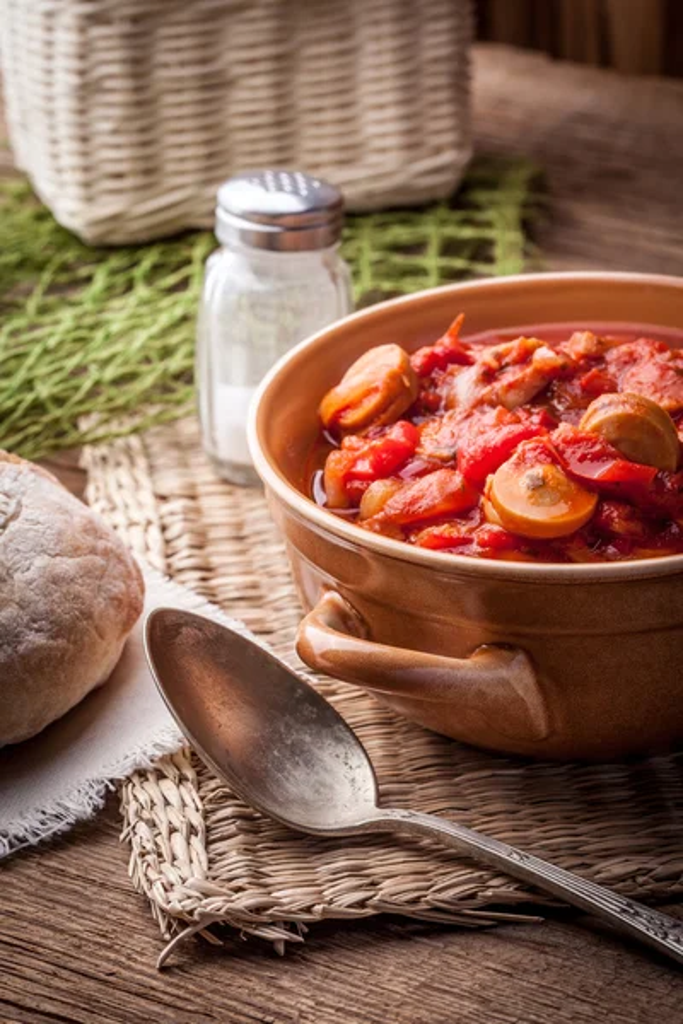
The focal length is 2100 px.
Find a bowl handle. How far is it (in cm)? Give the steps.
Pixel: (427, 674)
Endpoints: (299, 628), (547, 714)
Apparent size = sqrt((547 - 299)^2 + (714 - 628)^2) = 262 px
True size ≈ 6.0 cm
Depth = focal length * true size / apparent size = 2100 * 6.0 / 262 = 48.1 cm
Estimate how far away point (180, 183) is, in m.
0.80
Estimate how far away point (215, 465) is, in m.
0.66
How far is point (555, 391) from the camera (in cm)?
54.3
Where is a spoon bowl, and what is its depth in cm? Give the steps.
Pixel: (260, 724)
Endpoints: (149, 618), (362, 823)
Apparent size = sqrt((362 - 149)^2 + (823 - 618)^2) = 296 px
True size ≈ 7.2 cm
Depth = focal length * true size / apparent size = 2100 * 7.2 / 296 = 51.1 cm
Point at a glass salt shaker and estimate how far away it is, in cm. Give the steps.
Pixel: (262, 297)
Endpoints: (214, 465), (299, 174)
Apparent size = sqrt((299 - 214)^2 + (465 - 174)^2) = 303 px
True size ≈ 9.4 cm
Depth = focal length * true size / apparent size = 2100 * 9.4 / 303 = 65.1 cm
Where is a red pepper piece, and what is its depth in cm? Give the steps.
Pixel: (596, 459)
Endpoints: (552, 439), (651, 482)
Apparent size = sqrt((651 - 552)^2 + (482 - 439)^2) = 108 px
True size ≈ 2.6 cm
Depth = focal length * true size / apparent size = 2100 * 2.6 / 108 = 50.6 cm
